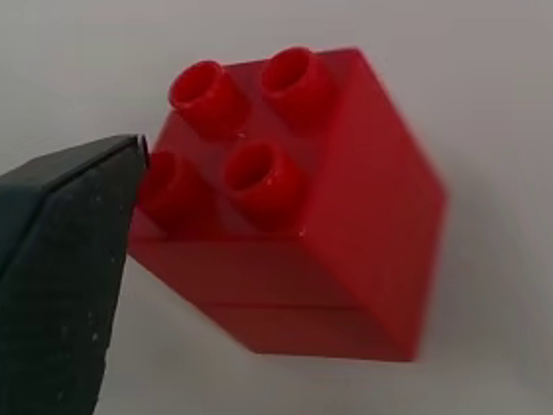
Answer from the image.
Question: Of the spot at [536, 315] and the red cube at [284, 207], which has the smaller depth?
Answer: red cube at [284, 207]

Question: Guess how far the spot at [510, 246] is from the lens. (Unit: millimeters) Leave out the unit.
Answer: 141

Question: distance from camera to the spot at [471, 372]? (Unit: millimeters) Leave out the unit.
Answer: 133

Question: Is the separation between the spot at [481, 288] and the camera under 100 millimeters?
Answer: nope

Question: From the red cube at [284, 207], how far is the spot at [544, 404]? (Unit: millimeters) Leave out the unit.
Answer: 55

